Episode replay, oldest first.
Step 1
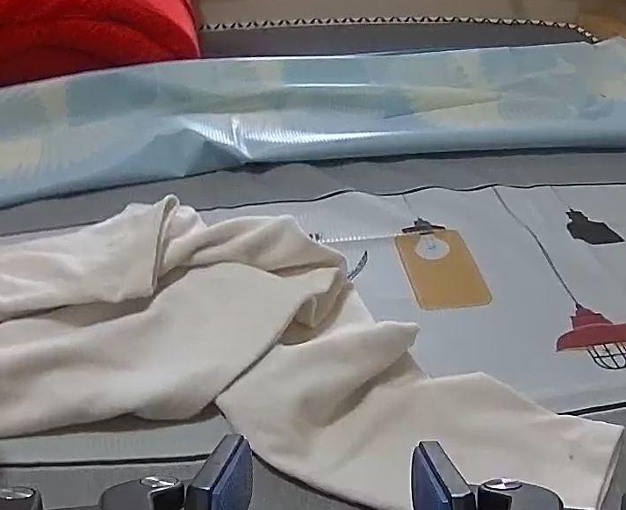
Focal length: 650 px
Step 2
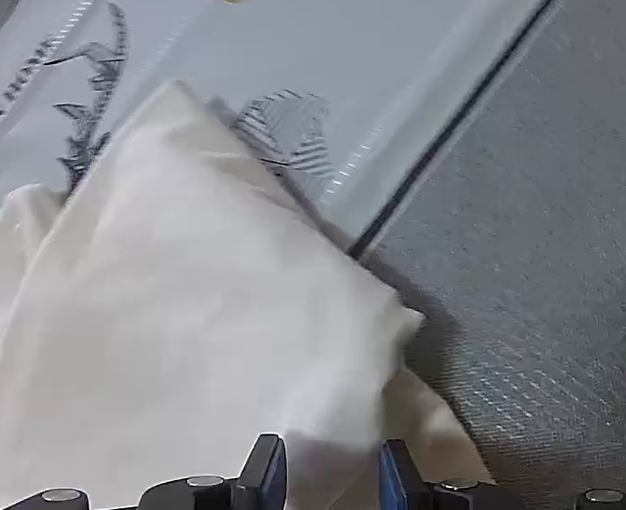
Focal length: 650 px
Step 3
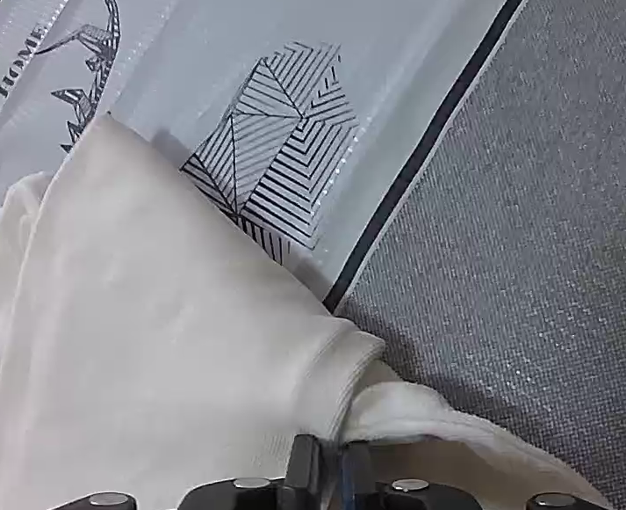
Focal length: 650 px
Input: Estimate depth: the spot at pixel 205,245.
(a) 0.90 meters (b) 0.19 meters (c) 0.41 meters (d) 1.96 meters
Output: b
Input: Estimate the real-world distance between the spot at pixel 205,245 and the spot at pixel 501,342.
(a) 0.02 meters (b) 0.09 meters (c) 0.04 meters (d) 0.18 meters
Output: b
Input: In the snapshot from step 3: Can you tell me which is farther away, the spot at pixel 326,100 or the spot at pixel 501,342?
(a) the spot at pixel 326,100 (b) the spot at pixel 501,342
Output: a
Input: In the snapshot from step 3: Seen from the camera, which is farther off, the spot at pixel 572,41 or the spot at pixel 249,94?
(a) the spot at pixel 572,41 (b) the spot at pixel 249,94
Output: b
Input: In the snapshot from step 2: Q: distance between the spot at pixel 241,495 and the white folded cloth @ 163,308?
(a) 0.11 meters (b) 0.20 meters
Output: a
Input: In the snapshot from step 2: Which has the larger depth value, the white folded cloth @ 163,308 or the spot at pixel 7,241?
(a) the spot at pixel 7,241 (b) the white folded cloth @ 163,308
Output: a
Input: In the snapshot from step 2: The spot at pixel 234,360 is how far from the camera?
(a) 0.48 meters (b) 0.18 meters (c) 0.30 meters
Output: b
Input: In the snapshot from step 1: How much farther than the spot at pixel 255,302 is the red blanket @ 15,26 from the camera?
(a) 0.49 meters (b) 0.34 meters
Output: b
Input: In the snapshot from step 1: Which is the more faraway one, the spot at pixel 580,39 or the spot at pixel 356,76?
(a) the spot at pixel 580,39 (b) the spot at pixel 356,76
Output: a
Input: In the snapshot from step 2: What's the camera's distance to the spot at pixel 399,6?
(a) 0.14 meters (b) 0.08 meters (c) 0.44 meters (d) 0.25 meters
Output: d
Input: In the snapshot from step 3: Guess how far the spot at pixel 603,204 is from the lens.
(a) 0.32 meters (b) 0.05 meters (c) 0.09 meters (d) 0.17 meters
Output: d
